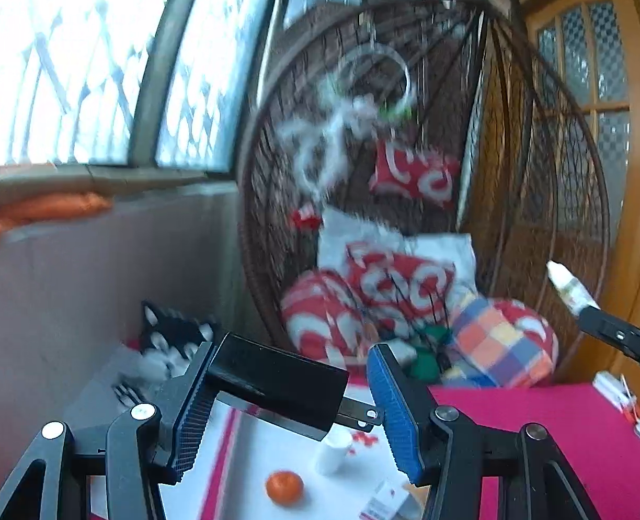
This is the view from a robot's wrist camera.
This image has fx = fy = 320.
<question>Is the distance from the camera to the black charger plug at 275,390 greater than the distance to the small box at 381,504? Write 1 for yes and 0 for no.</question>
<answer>0</answer>
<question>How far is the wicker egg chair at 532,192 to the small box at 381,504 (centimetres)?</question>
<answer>112.8</answer>
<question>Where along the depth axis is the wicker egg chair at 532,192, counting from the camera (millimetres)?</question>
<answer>973</answer>
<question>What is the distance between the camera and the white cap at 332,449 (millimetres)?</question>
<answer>302</answer>
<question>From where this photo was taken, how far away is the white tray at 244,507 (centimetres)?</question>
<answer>24.9</answer>
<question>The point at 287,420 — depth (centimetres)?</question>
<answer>9.3</answer>
